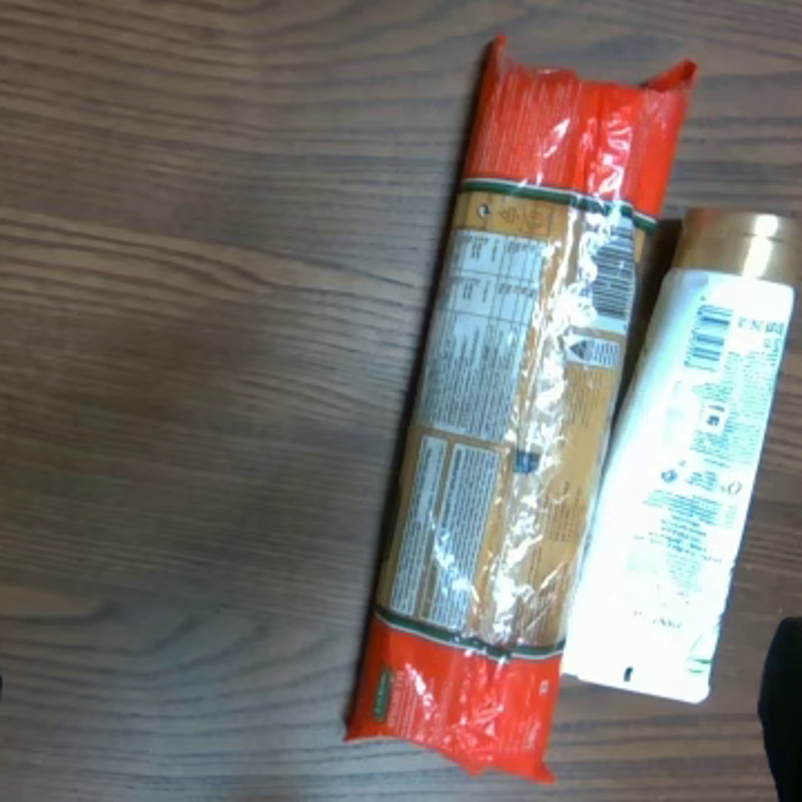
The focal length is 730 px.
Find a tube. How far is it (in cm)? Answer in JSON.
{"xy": [687, 437], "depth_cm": 29.6}
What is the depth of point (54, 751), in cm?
32.9
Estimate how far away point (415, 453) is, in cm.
30.1
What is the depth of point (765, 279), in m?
0.280
